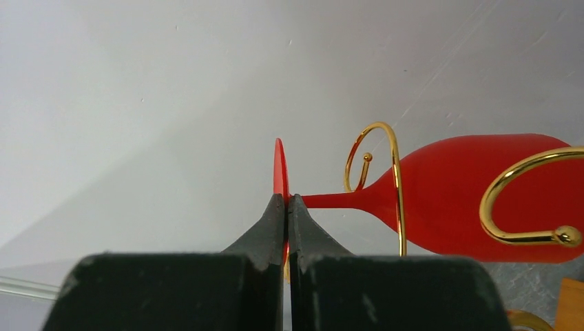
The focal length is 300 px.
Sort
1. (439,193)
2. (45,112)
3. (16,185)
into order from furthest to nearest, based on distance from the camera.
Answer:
1. (16,185)
2. (45,112)
3. (439,193)

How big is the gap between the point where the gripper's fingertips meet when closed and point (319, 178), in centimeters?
29.6

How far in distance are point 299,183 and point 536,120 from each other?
30.5cm

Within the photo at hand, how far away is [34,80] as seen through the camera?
0.36m

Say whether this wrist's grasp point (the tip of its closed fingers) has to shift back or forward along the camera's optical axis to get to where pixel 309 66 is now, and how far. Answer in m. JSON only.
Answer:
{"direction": "forward", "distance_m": 0.173}

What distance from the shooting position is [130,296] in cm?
3.1

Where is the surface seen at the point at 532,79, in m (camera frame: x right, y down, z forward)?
(0.257, -0.092, 0.313)

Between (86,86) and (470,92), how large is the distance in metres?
0.45

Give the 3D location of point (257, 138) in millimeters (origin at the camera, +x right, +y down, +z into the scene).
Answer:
(-44, -37, 396)

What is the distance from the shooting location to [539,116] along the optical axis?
34.2cm

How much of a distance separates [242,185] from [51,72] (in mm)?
277

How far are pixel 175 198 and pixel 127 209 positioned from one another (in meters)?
0.11

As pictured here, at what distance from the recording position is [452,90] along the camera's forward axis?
329mm

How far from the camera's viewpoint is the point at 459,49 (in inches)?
11.76

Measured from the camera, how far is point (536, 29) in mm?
280

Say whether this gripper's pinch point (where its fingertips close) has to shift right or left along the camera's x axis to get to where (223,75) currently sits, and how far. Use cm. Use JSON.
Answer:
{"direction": "left", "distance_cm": 7.4}

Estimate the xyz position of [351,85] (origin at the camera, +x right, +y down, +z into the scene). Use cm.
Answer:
(6.9, -9.1, 33.4)

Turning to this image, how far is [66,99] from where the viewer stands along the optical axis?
0.37 m

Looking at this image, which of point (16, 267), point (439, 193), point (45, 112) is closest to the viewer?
point (439, 193)

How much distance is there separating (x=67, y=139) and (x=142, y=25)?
0.23 m

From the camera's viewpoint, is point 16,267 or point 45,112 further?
point 16,267

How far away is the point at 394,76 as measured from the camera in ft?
1.06

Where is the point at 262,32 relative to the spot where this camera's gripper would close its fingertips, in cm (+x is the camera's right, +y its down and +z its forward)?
(-2.7, -15.2, 15.1)

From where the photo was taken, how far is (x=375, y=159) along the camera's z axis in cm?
40.6

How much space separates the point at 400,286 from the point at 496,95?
380 millimetres

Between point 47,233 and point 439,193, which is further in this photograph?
point 47,233

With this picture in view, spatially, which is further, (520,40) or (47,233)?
(47,233)
